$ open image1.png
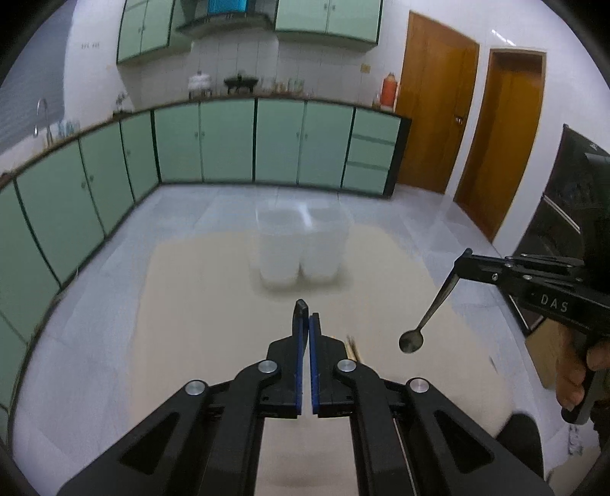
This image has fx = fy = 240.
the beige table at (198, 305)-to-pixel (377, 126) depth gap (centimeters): 118.2
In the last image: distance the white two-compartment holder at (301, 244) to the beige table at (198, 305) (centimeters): 19.6
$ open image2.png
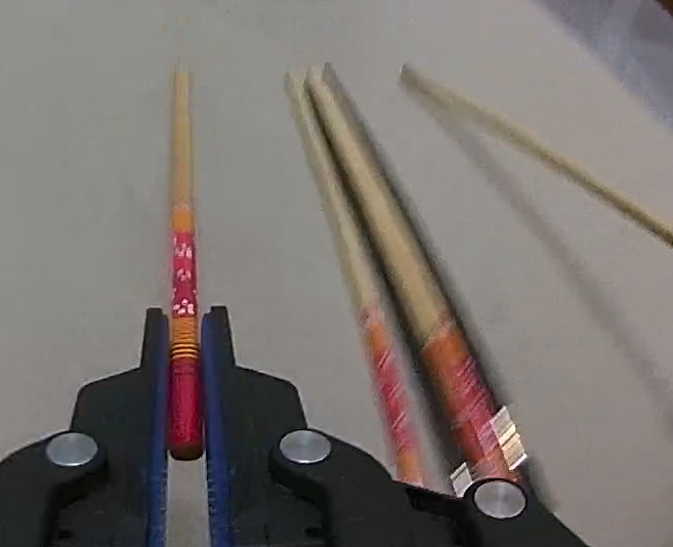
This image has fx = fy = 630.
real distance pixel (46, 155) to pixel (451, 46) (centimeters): 26.2
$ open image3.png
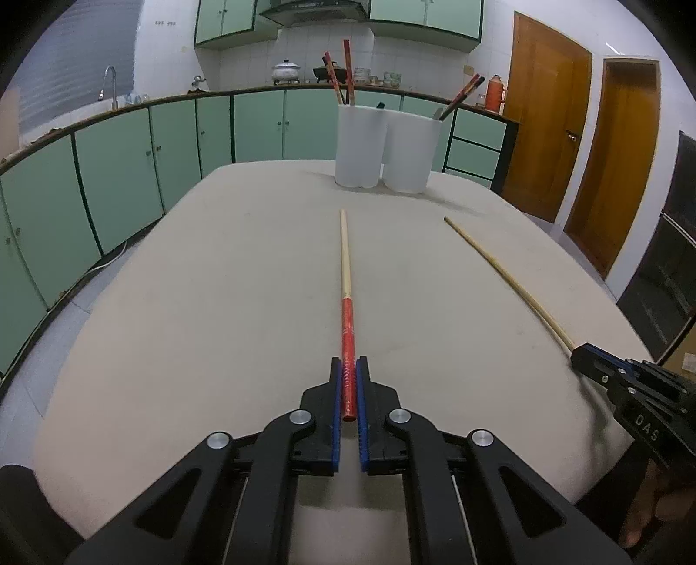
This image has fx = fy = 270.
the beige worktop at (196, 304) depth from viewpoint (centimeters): 16.6
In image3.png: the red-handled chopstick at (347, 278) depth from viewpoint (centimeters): 19.4
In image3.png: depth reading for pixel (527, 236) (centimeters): 32.1
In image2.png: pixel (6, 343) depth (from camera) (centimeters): 17.9
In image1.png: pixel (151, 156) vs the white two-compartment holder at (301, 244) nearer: white two-compartment holder at (301, 244)
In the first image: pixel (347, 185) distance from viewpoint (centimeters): 188.8
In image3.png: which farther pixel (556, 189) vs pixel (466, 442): pixel (556, 189)
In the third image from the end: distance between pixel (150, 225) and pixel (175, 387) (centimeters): 151.1
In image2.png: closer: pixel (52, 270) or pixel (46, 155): pixel (52, 270)
